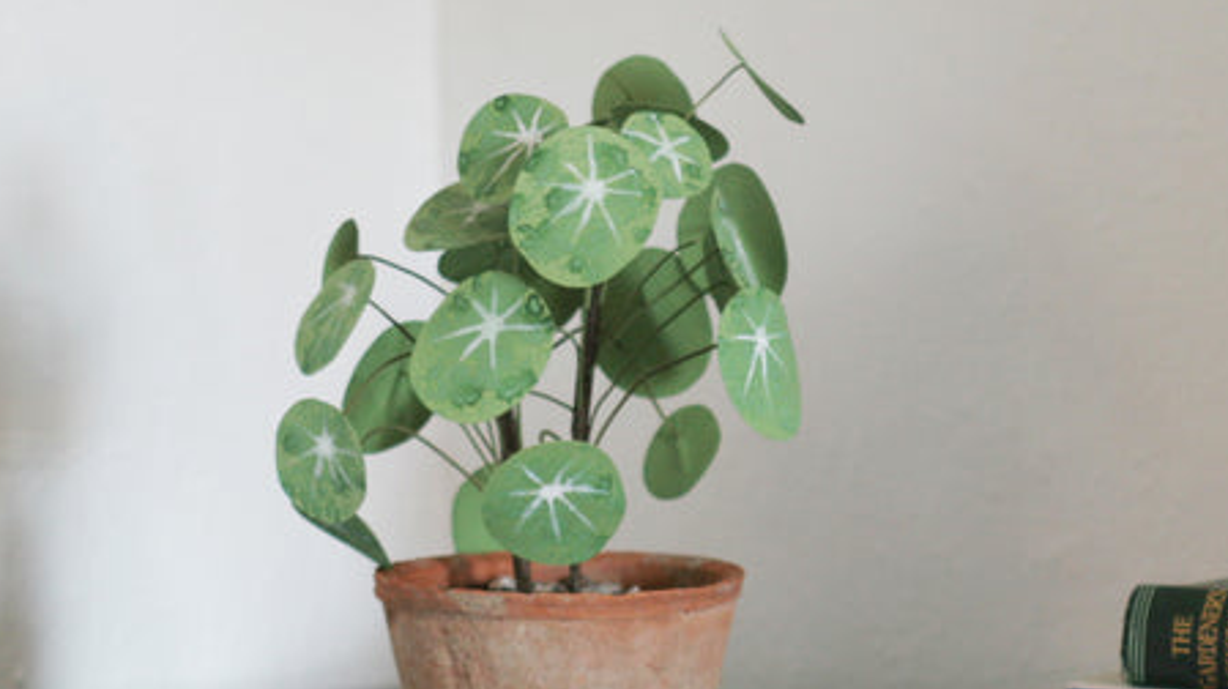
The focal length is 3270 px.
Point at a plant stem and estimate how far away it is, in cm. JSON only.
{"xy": [586, 395], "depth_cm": 103.0}
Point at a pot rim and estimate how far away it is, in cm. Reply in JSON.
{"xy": [605, 567], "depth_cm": 110.1}
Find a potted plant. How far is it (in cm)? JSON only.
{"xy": [531, 463], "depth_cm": 97.8}
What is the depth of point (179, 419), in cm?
132.6
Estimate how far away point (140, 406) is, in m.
1.308
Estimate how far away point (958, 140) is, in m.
1.358
